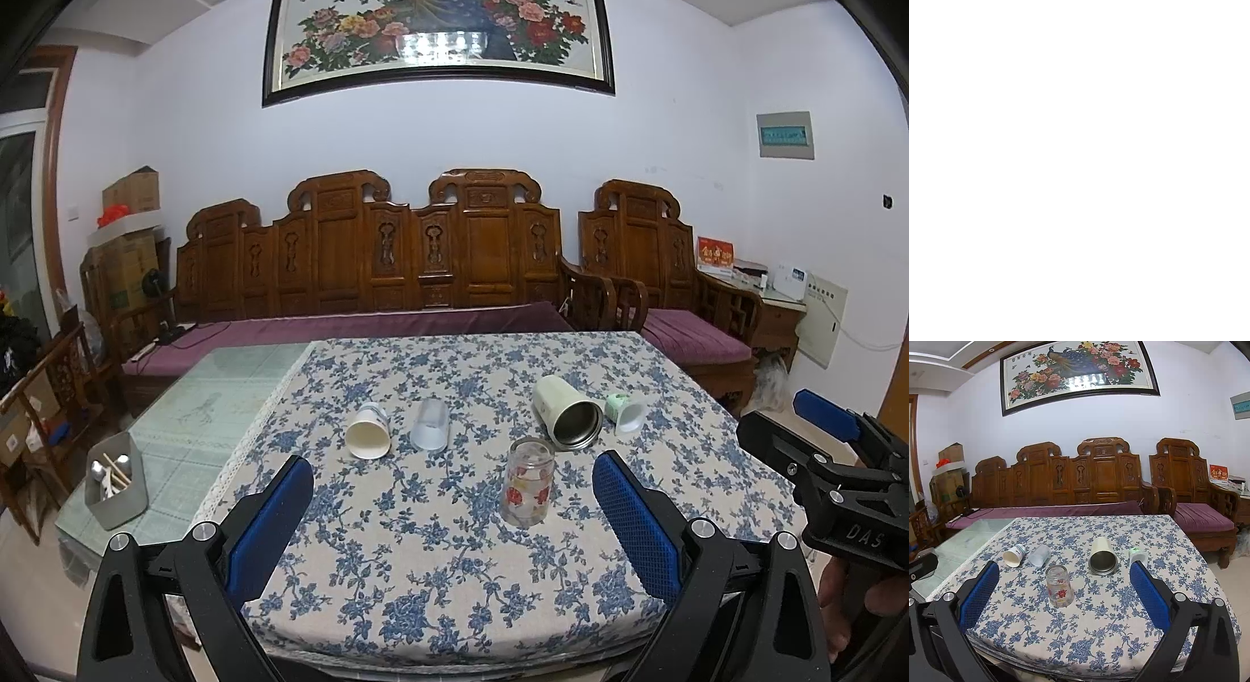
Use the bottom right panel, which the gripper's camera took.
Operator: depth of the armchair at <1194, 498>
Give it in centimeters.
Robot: ~135.9 centimeters
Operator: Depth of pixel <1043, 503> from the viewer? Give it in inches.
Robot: ~67.3 inches
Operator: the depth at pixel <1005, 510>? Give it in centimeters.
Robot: ~168.1 centimeters
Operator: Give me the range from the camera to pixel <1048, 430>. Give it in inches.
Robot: ~62.4 inches
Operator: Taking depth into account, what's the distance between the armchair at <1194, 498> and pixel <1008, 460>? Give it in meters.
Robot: ~2.139 meters
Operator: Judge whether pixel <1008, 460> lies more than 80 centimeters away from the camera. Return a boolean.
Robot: true
